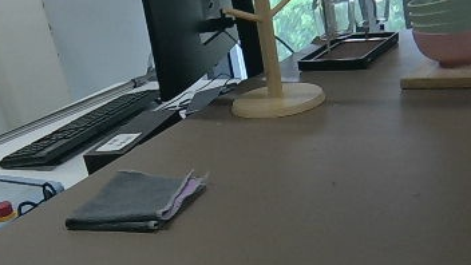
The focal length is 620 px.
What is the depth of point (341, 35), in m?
1.239
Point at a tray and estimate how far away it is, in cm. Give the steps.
Pixel: (352, 51)
Endpoints: (304, 56), (390, 48)
Apparent span = √((390 - 304)² + (56 - 48)²) = 86 px
Physical span ≈ 16.1 cm
Distance from the camera = focal length × physical span / apparent span = 620 × 16.1 / 86 = 116.1 cm
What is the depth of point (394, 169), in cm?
67.5
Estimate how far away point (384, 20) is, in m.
1.244
